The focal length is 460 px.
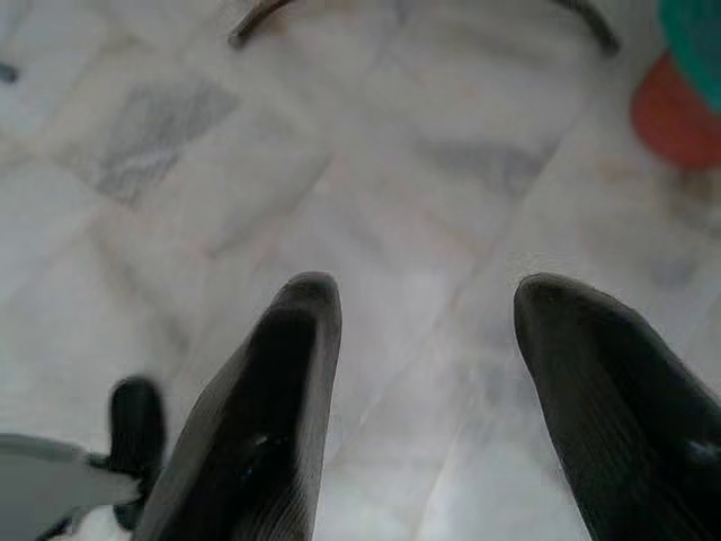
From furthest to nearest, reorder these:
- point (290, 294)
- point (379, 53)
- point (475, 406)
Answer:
point (379, 53) → point (475, 406) → point (290, 294)

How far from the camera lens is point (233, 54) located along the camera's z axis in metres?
0.79

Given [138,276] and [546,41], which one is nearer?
[138,276]

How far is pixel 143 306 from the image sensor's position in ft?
2.15

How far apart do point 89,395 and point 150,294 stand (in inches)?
6.22

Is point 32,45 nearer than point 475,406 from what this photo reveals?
No

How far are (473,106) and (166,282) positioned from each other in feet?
1.91

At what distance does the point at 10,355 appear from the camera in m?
0.64

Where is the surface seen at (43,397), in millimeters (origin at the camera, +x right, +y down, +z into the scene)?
(-448, 182, 626)

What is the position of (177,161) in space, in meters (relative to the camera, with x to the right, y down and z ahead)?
(-0.297, -0.165, 0.714)

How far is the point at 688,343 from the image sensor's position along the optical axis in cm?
72.3

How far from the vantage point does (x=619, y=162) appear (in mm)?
806

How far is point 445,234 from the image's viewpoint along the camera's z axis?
692 millimetres

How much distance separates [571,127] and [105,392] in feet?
2.82

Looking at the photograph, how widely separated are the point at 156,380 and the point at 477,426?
1.479 ft

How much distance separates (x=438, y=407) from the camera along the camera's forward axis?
0.63 m

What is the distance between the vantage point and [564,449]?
0.259ft

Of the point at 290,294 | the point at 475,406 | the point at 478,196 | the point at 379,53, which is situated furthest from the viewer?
the point at 379,53

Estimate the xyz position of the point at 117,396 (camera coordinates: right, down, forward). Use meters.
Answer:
(-0.298, 0.156, 0.542)

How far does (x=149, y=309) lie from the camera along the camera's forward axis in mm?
656

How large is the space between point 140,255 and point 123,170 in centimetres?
14.7

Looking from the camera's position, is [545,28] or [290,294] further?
[545,28]
